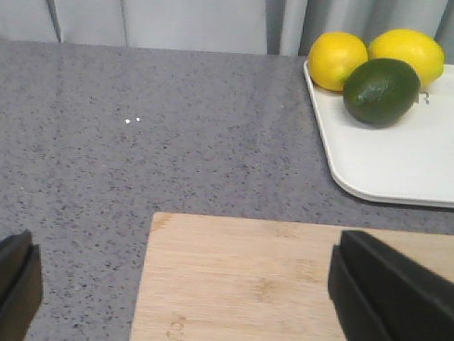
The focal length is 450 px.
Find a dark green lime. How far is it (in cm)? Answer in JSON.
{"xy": [382, 89], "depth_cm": 44.2}
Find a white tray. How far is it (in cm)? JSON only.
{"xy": [422, 161], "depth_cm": 43.5}
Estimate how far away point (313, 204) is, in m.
0.384
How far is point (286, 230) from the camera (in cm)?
33.8
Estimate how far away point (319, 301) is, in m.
0.291
